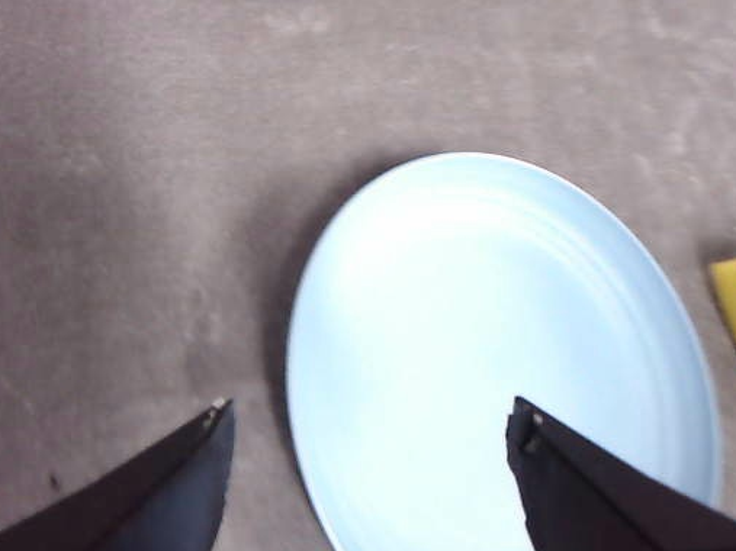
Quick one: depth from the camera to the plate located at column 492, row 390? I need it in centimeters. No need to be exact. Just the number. 28
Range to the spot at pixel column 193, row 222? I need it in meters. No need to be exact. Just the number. 0.25
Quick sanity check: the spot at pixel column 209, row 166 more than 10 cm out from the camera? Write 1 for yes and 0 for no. 1
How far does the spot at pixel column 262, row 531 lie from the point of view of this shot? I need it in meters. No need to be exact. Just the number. 0.23
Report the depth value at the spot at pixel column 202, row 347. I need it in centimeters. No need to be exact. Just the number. 24
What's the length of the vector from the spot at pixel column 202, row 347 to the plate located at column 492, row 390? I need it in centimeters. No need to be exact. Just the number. 12
